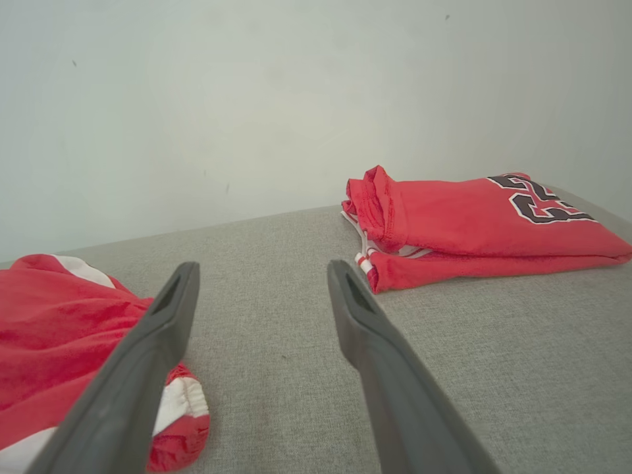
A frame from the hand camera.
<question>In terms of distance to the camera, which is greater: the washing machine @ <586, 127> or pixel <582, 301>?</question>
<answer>Not in view.</answer>
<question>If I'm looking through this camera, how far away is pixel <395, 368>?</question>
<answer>Roughly 0.071 m.</answer>
